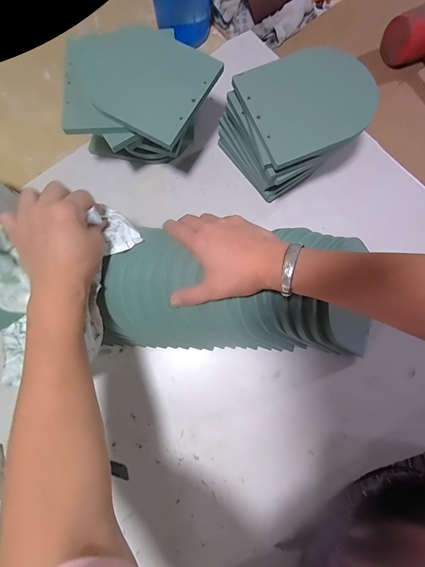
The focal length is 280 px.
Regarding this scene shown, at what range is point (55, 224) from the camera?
0.26 metres

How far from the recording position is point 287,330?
0.35m

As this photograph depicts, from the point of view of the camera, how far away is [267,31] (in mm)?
568

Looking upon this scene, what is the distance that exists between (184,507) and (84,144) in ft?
2.04

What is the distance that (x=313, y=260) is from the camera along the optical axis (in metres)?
0.26

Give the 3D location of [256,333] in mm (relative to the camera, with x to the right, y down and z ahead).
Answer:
(55, 63, 348)

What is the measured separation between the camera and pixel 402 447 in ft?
1.33

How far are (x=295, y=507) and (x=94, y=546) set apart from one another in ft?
1.01

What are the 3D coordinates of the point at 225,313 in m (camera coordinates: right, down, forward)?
(0.015, 0.036, 0.328)

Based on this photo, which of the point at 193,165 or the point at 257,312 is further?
the point at 193,165

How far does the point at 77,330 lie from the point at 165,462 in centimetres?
27.5

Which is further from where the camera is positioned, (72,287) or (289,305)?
(289,305)

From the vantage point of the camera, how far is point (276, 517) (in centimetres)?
38.6

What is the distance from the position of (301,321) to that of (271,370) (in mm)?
129

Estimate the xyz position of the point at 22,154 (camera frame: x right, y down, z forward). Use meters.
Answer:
(-0.342, -0.232, 0.496)

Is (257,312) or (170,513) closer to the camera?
(257,312)

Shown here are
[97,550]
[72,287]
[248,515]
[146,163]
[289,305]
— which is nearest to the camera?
[97,550]

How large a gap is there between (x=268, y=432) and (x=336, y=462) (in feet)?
0.35

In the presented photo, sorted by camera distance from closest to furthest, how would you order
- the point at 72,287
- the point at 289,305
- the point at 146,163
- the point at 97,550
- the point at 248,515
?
1. the point at 97,550
2. the point at 72,287
3. the point at 289,305
4. the point at 248,515
5. the point at 146,163

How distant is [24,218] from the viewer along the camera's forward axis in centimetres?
27.5

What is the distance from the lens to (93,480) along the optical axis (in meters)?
0.22

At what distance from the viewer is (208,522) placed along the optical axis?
0.39m

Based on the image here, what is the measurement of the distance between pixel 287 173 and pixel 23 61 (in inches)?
22.95
